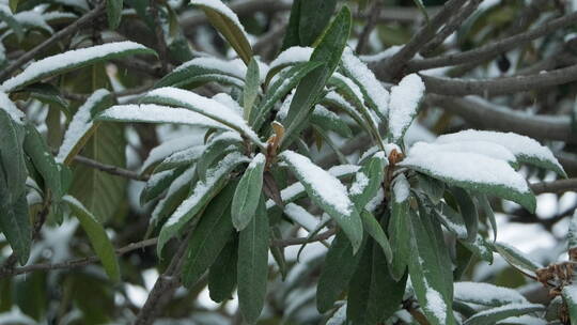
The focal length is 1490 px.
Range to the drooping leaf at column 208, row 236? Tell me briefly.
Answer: It's 6 ft away.
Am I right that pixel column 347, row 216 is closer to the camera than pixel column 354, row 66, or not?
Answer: yes
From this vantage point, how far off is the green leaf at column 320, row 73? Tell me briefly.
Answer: It's roughly 6 ft from the lens.
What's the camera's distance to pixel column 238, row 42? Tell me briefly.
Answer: Roughly 6 ft from the viewpoint.
